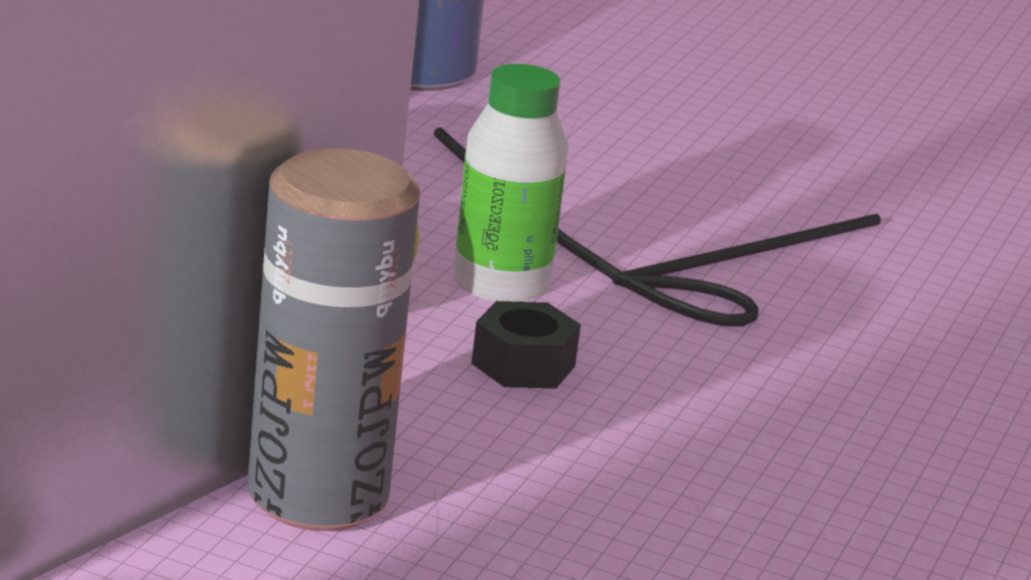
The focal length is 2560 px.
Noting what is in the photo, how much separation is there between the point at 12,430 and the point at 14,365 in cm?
2.5

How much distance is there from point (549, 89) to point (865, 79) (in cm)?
36.9

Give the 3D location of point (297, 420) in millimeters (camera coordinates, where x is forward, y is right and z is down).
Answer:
(917, -78, 47)

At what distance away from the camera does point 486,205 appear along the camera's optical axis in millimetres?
1106

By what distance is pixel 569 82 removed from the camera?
53.55 inches

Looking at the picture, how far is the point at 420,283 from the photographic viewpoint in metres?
1.131

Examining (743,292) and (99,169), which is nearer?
(99,169)

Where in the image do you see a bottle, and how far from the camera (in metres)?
(512,188), 1.098 metres

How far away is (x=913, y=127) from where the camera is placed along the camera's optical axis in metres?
1.356

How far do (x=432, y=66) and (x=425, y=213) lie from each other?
14.6 cm

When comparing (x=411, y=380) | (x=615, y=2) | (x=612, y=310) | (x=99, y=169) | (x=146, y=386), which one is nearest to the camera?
(x=99, y=169)

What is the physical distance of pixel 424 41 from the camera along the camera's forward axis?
1.311 metres

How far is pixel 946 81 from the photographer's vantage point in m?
1.422

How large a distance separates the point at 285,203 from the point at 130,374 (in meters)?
0.081

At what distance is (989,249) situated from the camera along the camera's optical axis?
1229 mm

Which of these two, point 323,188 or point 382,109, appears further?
point 382,109

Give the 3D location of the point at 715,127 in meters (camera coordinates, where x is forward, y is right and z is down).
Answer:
(1.327, 0.104, -0.084)

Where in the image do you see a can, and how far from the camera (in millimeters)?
(331, 337), 900 millimeters

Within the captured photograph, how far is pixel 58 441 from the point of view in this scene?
878 mm
